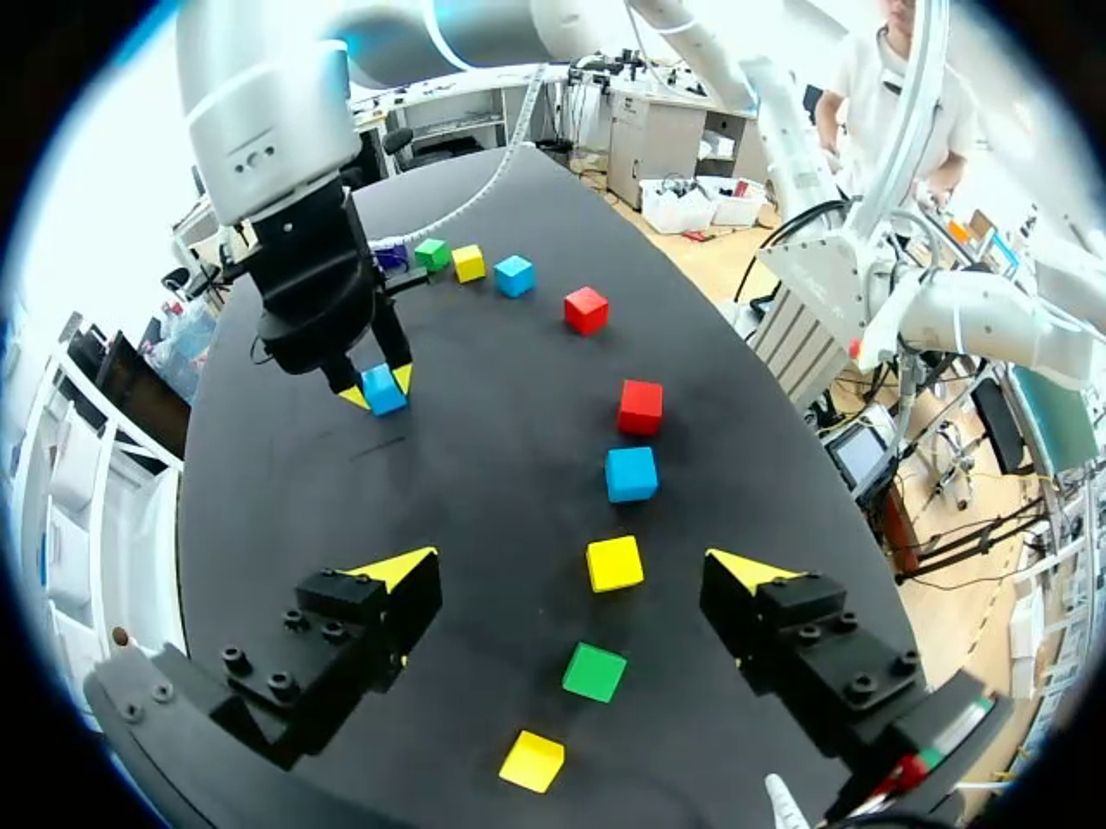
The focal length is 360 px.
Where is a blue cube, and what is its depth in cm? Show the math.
Location: (631, 470)
Endpoints: (629, 450), (633, 500)
Size in pixels = √((633 - 629)² + (500 - 450)²) = 50 px
True size ≈ 3.5 cm
Depth = focal length × true size / size in pixels = 360 × 3.5 / 50 = 25.2 cm
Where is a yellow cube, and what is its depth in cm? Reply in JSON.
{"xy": [612, 560], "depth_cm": 21.4}
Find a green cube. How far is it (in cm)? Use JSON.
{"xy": [593, 674], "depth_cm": 17.8}
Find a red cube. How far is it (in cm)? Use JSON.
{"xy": [584, 306], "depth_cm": 32.3}
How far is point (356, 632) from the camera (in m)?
0.057
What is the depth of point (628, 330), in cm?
35.0
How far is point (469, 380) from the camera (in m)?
0.317
